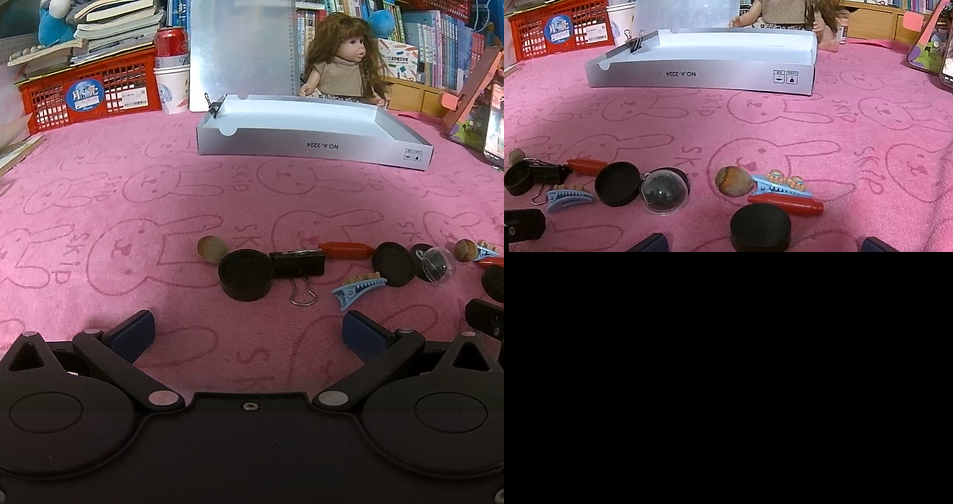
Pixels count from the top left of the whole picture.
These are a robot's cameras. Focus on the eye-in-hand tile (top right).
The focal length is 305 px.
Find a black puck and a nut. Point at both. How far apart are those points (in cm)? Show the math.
Black puck: at (760, 235), depth ≈ 15.4 cm
Nut: at (734, 181), depth ≈ 18.6 cm
Difference in the image plane ≈ 3.2 cm
Depth difference = 18.6 - 15.4 = 3.2 cm
Distance = √(difference in the image plane² + depth difference²) = √(3.2² + 3.2²) = 4.5 cm
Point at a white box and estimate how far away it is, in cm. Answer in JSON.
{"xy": [706, 75], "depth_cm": 32.9}
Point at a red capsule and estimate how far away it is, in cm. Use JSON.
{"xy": [787, 205], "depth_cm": 17.7}
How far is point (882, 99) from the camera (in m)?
0.34
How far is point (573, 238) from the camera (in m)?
0.16
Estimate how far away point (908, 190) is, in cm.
20.0
